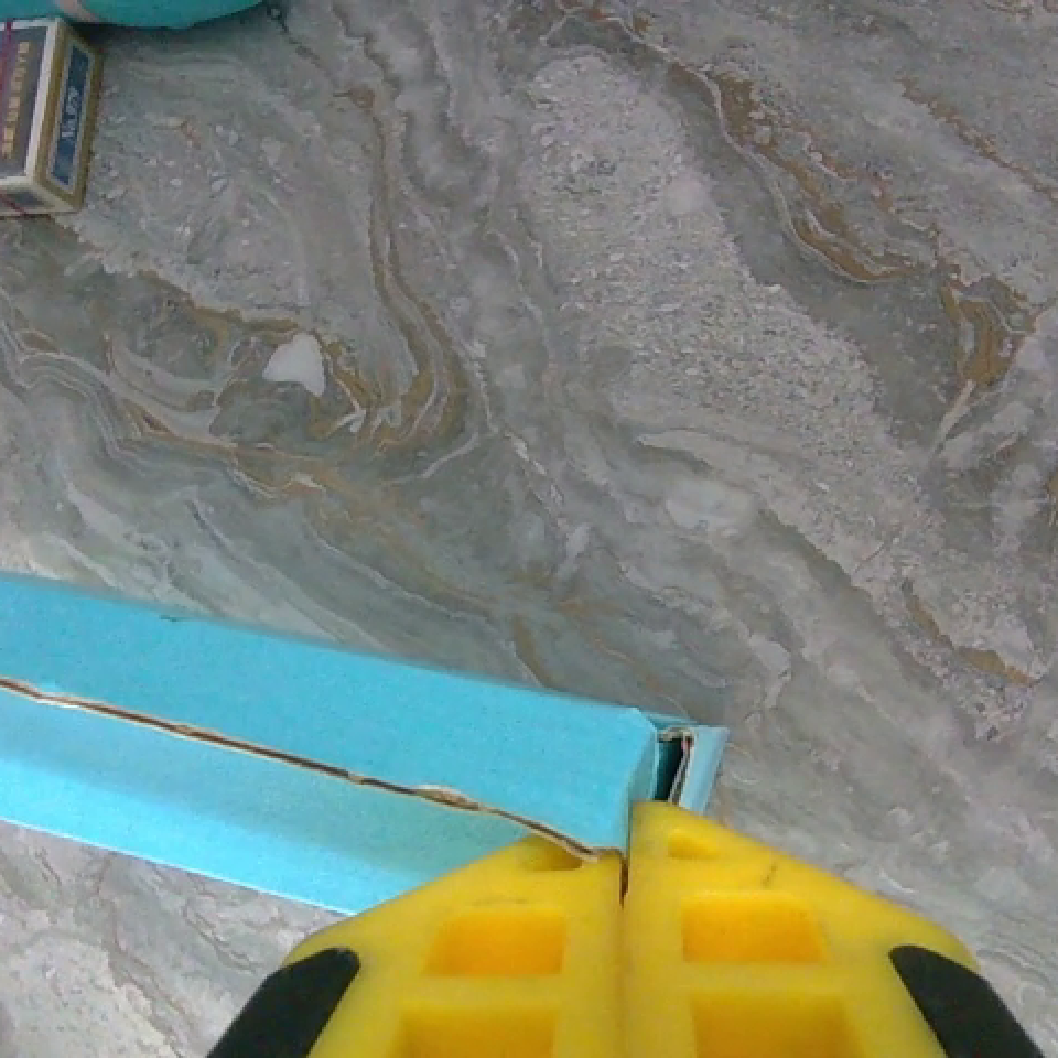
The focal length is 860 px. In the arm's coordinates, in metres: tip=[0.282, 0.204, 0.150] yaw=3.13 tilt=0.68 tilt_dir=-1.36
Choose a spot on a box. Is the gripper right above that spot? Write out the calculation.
Box: pixel (1, 98)
Where the gripper would land: (712, 776)
Error right in the picture ≈ -0.220 m
Error up in the picture ≈ 0.214 m
Picture right, in the arm's axes = (cos(yaw), sin(yaw)) = (cos(3.13), sin(3.13)) = (-1.000, 0.012)
Picture up, in the arm's axes = (-sin(yaw), cos(yaw)) = (-0.012, -1.000)
Move = error right × picture right + error up × picture up = -0.220 × (-1.000, 0.012) + 0.214 × (-0.012, -1.000) = (0.217, -0.217) m
New position = tip + move = (0.282, 0.204) + (0.217, -0.217) = (0.499, -0.013) m
Length of the move = √(0.217² + (-0.217)²) = 0.307 m
Lined up (within 0.02 m)? 0.307 ≥ 0.02, so no
